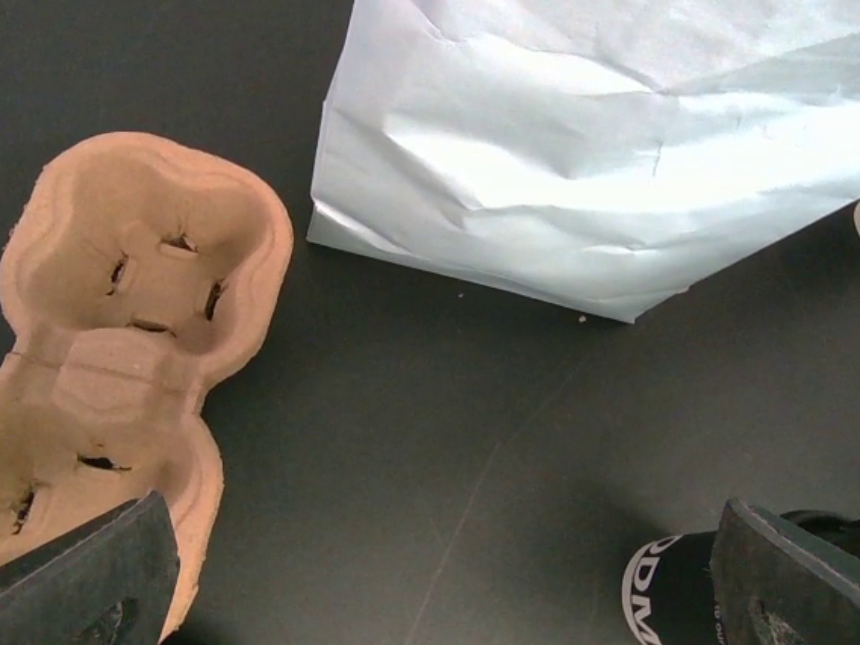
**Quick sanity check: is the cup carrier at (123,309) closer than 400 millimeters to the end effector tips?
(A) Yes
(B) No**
(A) Yes

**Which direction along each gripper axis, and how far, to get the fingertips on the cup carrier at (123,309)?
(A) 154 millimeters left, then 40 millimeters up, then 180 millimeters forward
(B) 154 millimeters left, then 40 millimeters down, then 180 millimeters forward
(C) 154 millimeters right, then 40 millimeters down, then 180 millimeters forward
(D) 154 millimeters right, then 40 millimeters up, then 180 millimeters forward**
(B) 154 millimeters left, then 40 millimeters down, then 180 millimeters forward

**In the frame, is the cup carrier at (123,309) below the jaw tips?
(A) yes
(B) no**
(B) no

